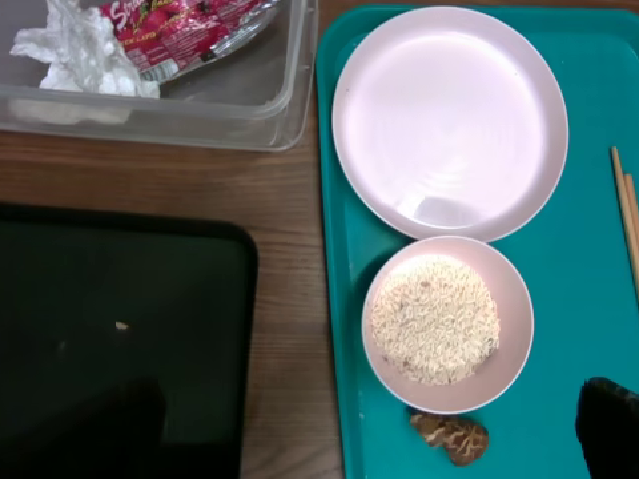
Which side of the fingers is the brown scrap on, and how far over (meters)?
right by 0.06
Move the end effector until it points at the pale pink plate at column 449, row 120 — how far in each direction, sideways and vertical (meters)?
right by 0.06, up by 0.01
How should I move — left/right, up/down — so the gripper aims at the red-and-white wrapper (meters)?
left by 0.12, up by 0.07
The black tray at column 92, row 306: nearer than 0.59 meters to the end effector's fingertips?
Yes.
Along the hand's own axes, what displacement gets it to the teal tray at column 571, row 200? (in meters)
right by 0.17, down by 0.06, forward by 0.27
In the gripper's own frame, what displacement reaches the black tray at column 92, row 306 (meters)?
left by 0.20, down by 0.10, forward by 0.18
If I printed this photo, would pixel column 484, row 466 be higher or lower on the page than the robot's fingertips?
Lower.
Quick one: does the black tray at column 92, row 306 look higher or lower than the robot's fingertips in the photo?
Higher.
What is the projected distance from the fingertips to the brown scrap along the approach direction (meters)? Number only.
0.14
